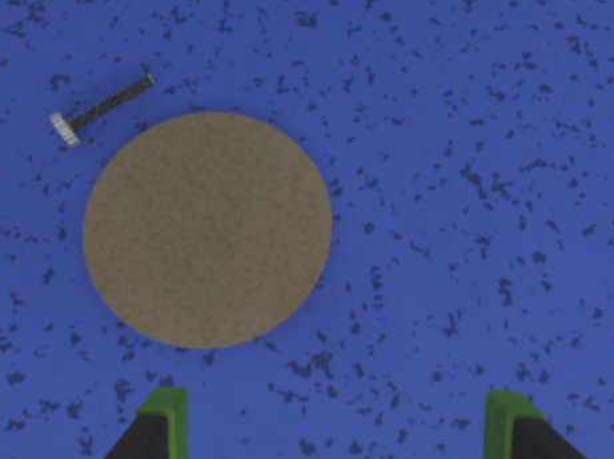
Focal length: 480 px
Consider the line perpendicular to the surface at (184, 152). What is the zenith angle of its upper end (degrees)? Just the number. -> 0
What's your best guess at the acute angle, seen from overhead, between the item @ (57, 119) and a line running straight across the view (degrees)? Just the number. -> 35
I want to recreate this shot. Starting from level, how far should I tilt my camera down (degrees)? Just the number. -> 72
